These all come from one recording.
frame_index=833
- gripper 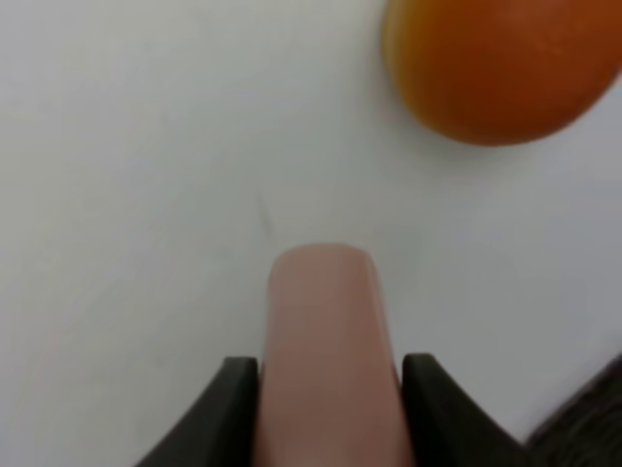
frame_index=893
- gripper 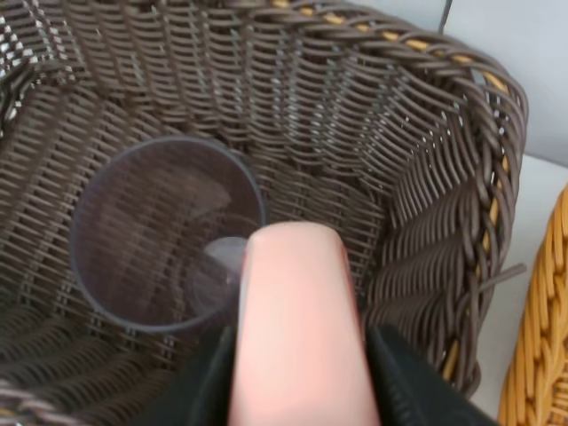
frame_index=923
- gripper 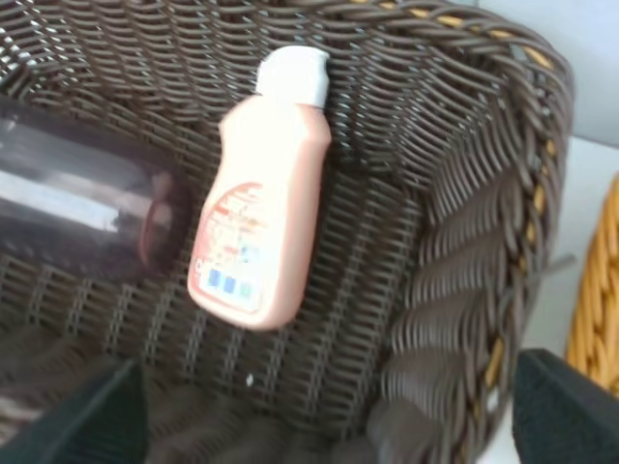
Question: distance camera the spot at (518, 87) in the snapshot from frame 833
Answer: 13.7 centimetres

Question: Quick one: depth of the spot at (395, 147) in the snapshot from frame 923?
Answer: 31.8 centimetres

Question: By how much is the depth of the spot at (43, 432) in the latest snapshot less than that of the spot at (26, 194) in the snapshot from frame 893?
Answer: 24.5 centimetres

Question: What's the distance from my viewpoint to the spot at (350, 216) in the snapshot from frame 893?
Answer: 32.3 centimetres

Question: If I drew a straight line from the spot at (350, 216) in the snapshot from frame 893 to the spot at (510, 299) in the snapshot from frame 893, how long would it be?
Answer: 10.0 centimetres

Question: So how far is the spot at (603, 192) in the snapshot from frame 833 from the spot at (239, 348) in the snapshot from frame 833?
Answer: 14.9 centimetres

